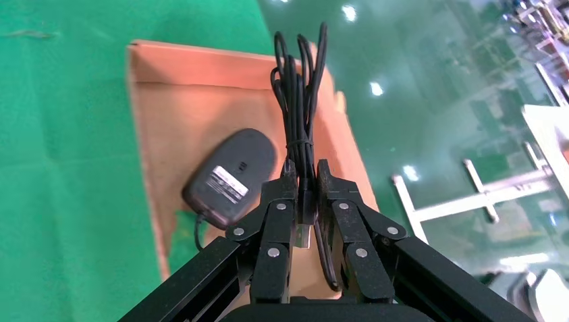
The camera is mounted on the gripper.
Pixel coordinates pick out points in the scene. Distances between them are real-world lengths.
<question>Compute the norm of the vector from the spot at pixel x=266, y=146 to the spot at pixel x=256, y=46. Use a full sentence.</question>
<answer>Measured in 3D, the distance from the spot at pixel x=266, y=146 to the spot at pixel x=256, y=46 is 15.9 cm.</answer>
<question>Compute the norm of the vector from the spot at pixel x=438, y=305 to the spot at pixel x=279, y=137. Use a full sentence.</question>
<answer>Measured in 3D, the distance from the spot at pixel x=438, y=305 to the spot at pixel x=279, y=137 is 27.1 cm.</answer>
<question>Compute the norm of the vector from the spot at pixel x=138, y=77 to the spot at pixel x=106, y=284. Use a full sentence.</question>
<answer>Measured in 3D, the distance from the spot at pixel x=138, y=77 to the spot at pixel x=106, y=284 is 17.6 cm.</answer>
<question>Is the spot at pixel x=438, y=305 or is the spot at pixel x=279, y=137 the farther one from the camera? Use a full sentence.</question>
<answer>Of the spot at pixel x=438, y=305 and the spot at pixel x=279, y=137, the one farther from the camera is the spot at pixel x=279, y=137.</answer>
